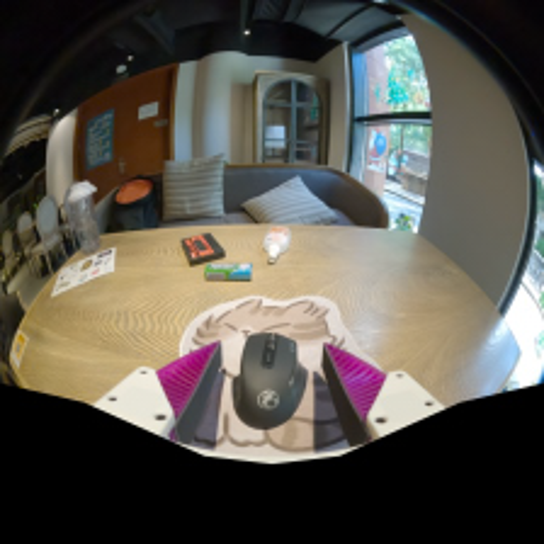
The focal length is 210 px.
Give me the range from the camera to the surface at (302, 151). 242.5 cm
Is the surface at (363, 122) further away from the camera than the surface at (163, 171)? Yes
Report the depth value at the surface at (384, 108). 119.2 cm
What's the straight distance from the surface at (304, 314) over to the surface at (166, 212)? 127.3 cm
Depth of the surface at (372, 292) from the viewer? 35.3 cm
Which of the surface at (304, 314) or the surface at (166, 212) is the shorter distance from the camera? The surface at (304, 314)
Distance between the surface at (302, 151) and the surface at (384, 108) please 136.9 cm
